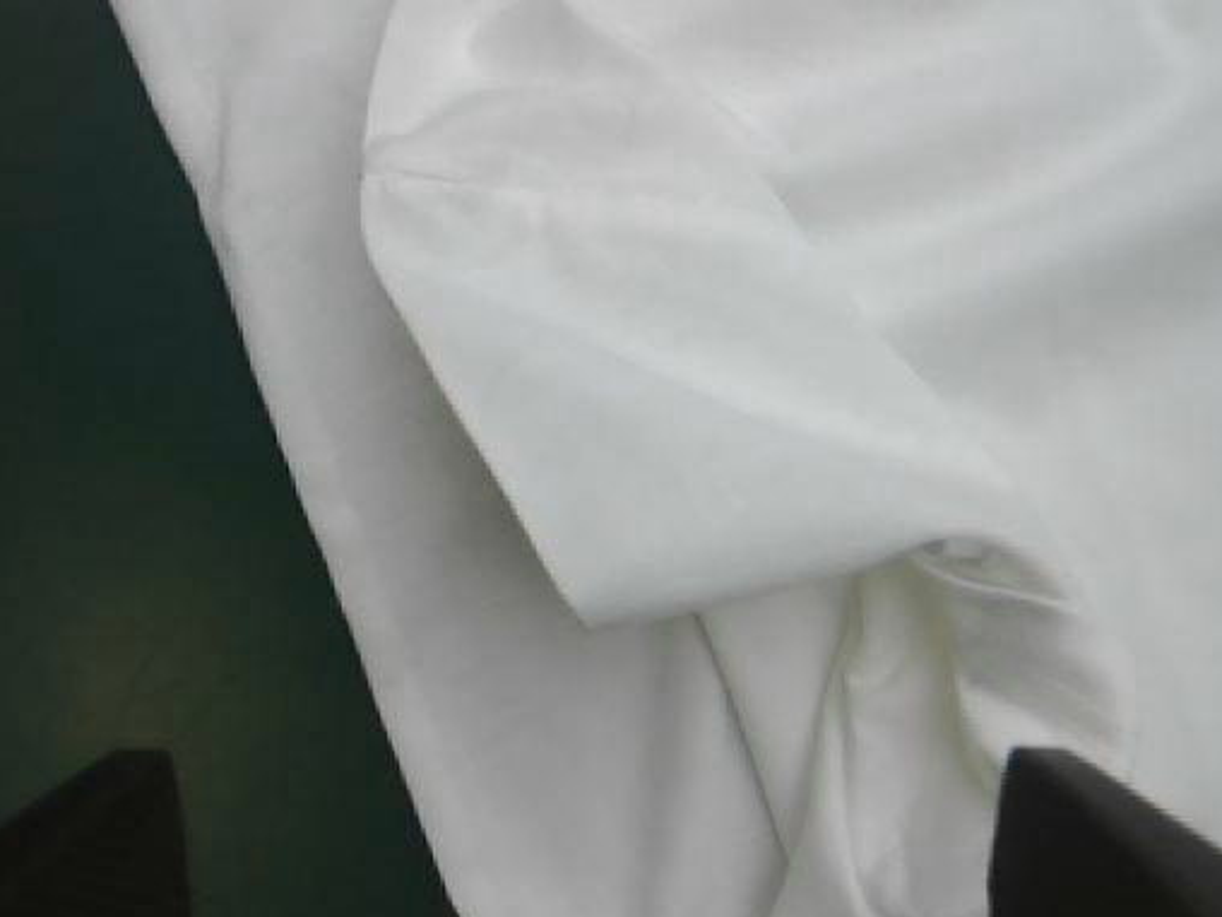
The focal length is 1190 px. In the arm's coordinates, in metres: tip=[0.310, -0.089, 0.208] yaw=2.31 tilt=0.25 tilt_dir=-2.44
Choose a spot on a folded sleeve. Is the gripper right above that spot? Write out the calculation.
Folded sleeve: at (669, 410)
Spot straight below the gripper: (588, 636)
Gap right in the picture ≈ 0.017 m
Gap up in the picture ≈ 0.039 m
Picture right, in the arm's axes = (cos(yaw), sin(yaw)) = (cos(2.31), sin(2.31)) = (-0.674, 0.739)
Picture up, in the arm's axes = (-sin(yaw), cos(yaw)) = (-0.739, -0.674)
Move = gap right · picture right + gap up · picture up = 0.017 · (-0.674, 0.739) + 0.039 · (-0.739, -0.674) = (-0.040, -0.014) m
Target = tip + move = (0.310, -0.089) + (-0.040, -0.014) = (0.270, -0.103) m
Distance to move = √((-0.040)² + (-0.014)²) = 0.042 m
Lined up (within 0.02 m)? 0.042 ≥ 0.02, so no
